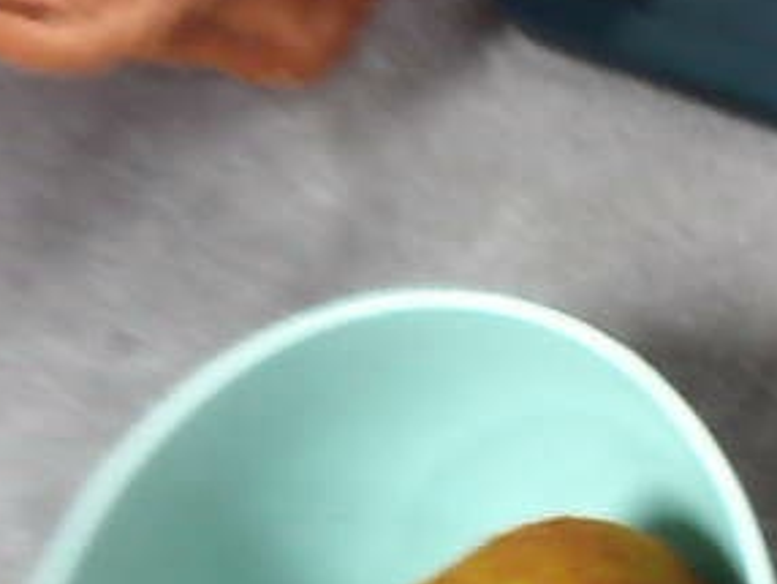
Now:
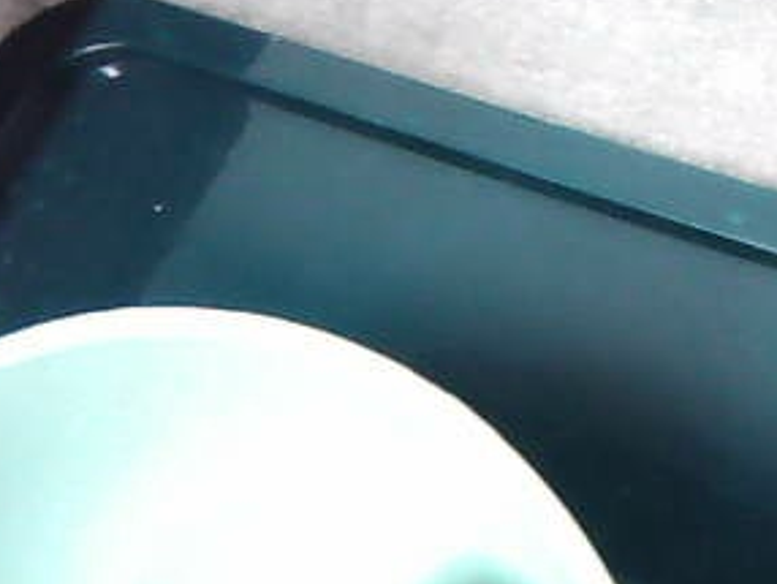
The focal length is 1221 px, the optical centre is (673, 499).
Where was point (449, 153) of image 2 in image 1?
out of view
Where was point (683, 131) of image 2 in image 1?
out of view
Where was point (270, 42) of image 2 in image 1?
out of view
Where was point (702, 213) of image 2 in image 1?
out of view
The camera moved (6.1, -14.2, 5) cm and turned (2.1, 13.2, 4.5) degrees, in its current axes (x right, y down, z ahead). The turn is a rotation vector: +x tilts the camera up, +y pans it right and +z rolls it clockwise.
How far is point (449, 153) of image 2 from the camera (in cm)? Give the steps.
Match in image 1: out of view, so can't triangulate
Estimated depth ~ 20.1 cm
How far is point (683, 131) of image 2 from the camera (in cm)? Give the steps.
Match in image 1: out of view, so can't triangulate
Estimated depth ~ 20.1 cm
